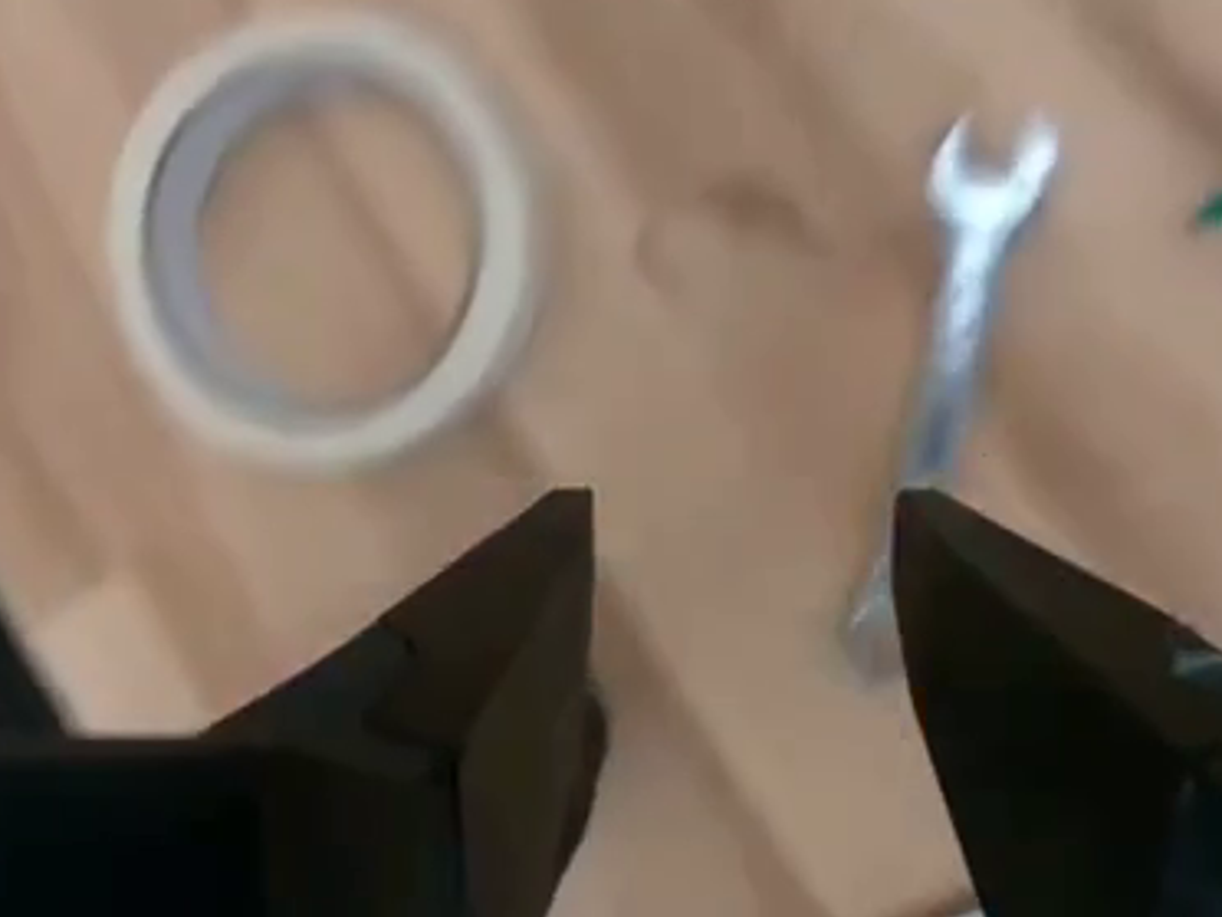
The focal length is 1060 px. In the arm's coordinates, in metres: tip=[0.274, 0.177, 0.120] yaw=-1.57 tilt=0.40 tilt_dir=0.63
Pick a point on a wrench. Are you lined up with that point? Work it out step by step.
Wrench: at (950, 366)
Where the gripper would land: (828, 400)
Error right in the picture ≈ 0.026 m
Error up in the picture ≈ 0.008 m
Picture right, in the arm's axes = (cos(yaw), sin(yaw)) = (cos(-1.57), sin(-1.57)) = (0.001, -1.000)
Picture up, in the arm's axes = (-sin(yaw), cos(yaw)) = (1.000, 0.001)
Move = error right × picture right + error up × picture up = 0.026 × (0.001, -1.000) + 0.008 × (1.000, 0.001) = (0.008, -0.026) m
Goal = tip + move = (0.274, 0.177) + (0.008, -0.026) = (0.282, 0.151) m
Length of the move = √(0.008² + (-0.026)²) = 0.027 m
Lined up (within 0.02 m)? 0.027 ≥ 0.02, so no
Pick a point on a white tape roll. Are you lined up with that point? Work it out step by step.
White tape roll: at (326, 235)
Where the gripper would land: (828, 400)
Error right in the picture ≈ -0.117 m
Error up in the picture ≈ 0.037 m
Picture right, in the arm's axes = (cos(yaw), sin(yaw)) = (cos(-1.57), sin(-1.57)) = (0.001, -1.000)
Picture up, in the arm's axes = (-sin(yaw), cos(yaw)) = (1.000, 0.001)
Move = error right × picture right + error up × picture up = -0.117 × (0.001, -1.000) + 0.037 × (1.000, 0.001) = (0.037, 0.117) m
Goal = tip + move = (0.274, 0.177) + (0.037, 0.117) = (0.311, 0.294) m
Length of the move = √(0.037² + 0.117²) = 0.123 m
Lined up (within 0.02 m)? 0.123 ≥ 0.02, so no
